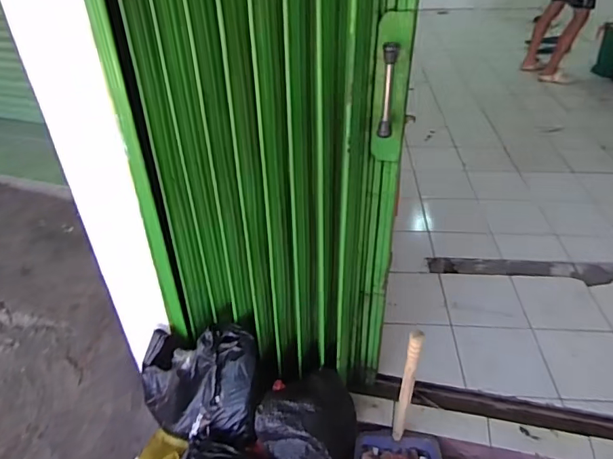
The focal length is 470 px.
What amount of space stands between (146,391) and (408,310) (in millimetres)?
1022

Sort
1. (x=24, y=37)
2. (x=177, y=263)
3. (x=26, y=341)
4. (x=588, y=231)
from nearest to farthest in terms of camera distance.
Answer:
(x=24, y=37) < (x=177, y=263) < (x=26, y=341) < (x=588, y=231)

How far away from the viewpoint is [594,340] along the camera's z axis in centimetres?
174.0

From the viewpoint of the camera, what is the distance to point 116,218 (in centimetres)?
135.8

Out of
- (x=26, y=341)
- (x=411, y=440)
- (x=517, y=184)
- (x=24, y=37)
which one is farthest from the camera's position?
(x=517, y=184)

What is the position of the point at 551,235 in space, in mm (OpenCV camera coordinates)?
(1167, 30, 2242)

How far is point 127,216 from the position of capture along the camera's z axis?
1392mm

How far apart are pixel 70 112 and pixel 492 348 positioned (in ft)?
5.104

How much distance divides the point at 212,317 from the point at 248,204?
0.460 meters

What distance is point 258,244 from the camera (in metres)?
1.258

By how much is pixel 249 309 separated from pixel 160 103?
65.6cm

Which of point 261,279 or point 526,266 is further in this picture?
point 526,266

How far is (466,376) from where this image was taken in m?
1.616

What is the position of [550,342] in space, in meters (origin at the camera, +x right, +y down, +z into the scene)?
(0.896, 0.414, 1.734)

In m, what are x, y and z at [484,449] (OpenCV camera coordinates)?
(0.560, 0.692, 1.492)

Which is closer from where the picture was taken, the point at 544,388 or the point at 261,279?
the point at 261,279

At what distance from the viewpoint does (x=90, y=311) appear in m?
1.991

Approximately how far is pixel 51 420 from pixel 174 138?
1.256 metres

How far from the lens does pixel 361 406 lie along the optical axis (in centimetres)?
151.5

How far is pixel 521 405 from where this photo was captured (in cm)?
154.2

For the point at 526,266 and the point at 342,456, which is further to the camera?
the point at 526,266

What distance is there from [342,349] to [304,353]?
11.8 centimetres

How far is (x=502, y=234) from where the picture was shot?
7.341 ft
